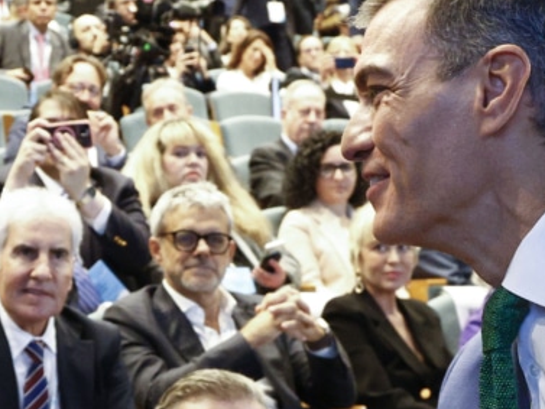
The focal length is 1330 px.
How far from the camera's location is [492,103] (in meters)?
1.51

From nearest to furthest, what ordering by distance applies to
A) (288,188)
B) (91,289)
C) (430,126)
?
1. (430,126)
2. (91,289)
3. (288,188)

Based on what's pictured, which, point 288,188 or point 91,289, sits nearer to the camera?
point 91,289

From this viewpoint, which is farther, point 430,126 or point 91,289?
point 91,289

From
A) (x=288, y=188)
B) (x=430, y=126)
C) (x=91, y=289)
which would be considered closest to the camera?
(x=430, y=126)

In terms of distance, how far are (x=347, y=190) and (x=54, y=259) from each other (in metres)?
2.16

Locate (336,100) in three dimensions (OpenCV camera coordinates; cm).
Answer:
(37, -61, 789)

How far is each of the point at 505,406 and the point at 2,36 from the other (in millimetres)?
7864

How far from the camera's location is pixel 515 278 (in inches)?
58.7

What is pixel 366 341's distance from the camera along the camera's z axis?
4520mm

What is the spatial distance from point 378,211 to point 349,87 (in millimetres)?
7061

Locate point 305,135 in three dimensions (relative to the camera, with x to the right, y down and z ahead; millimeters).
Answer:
(161, -343, 6679)

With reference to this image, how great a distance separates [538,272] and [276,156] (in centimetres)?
515

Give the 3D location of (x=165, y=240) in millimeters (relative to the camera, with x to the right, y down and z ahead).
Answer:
(-352, 119, 4367)

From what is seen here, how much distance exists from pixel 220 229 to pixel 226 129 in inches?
127

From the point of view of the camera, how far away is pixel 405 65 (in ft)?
5.14

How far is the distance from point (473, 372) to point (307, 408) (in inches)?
109

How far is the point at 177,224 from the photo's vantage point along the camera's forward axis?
433cm

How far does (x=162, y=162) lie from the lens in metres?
5.55

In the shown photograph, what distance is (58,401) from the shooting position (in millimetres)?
3689

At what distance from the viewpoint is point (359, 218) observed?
4979 millimetres

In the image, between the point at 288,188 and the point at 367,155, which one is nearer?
the point at 367,155

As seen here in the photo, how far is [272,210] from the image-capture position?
620 centimetres
